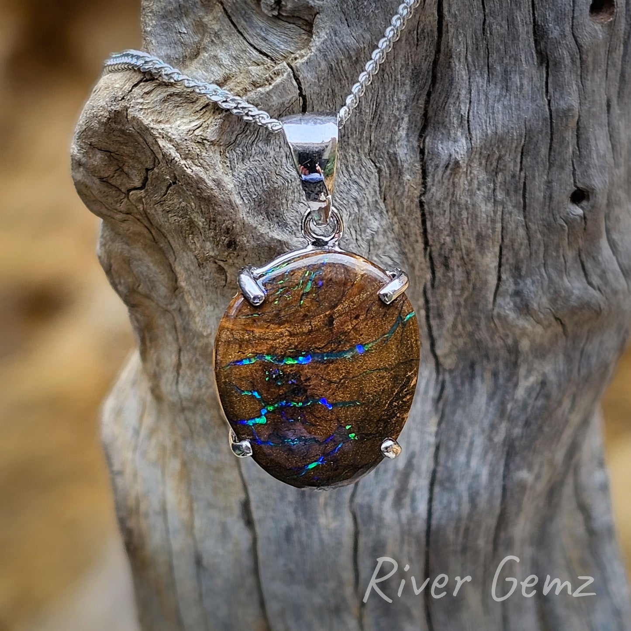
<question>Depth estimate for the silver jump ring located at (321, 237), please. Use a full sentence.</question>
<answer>The silver jump ring located at (321, 237) sits 8.7 centimeters from the camera.</answer>
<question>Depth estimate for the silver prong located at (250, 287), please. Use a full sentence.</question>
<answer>The silver prong located at (250, 287) sits 8.4 centimeters from the camera.</answer>
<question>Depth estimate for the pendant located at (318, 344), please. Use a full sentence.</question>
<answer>The pendant located at (318, 344) sits 8.6 centimeters from the camera.</answer>
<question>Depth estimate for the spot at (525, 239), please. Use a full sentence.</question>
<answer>The spot at (525, 239) sits 9.5 centimeters from the camera.</answer>
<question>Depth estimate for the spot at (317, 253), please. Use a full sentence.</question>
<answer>The spot at (317, 253) sits 8.5 centimeters from the camera.</answer>
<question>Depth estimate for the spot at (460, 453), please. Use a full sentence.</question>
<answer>The spot at (460, 453) sits 10.2 centimeters from the camera.</answer>
